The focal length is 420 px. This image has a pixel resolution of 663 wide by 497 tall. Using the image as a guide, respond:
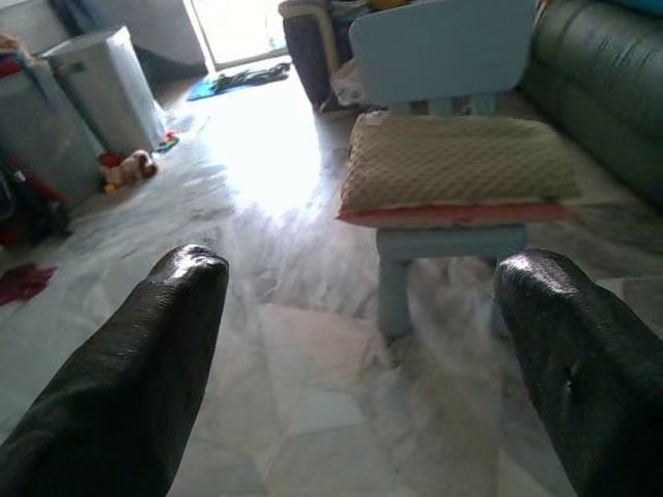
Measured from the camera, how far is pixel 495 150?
0.817m

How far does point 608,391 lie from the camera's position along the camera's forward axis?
0.061 metres

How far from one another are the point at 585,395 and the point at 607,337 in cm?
1.0

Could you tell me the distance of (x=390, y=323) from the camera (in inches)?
40.11

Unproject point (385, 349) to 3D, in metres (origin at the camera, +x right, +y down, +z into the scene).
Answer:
(0.125, 0.247, 1.015)

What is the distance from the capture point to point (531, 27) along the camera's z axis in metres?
0.850

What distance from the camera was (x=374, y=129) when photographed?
0.933 meters

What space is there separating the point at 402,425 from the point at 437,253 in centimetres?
36.3

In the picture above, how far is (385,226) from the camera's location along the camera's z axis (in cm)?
86.8

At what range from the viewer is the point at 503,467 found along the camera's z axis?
0.791 m

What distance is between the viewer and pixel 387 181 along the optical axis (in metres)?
0.818

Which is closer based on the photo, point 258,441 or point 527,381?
point 527,381

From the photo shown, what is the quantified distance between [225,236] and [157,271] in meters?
1.460

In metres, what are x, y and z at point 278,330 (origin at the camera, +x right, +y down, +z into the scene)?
(-0.148, 0.224, 1.123)

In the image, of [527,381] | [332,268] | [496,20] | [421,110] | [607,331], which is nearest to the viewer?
[607,331]

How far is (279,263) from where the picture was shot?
1330mm

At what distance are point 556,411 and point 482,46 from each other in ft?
3.145

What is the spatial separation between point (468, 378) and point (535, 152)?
0.489m

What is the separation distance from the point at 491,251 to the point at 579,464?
815 mm

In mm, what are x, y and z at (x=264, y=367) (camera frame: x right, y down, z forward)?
(-170, 298, 1043)

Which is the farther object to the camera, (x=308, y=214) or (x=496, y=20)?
(x=308, y=214)

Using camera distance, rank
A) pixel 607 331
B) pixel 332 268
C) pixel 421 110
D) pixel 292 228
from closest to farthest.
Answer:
pixel 607 331 → pixel 421 110 → pixel 332 268 → pixel 292 228

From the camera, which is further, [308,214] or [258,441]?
[308,214]
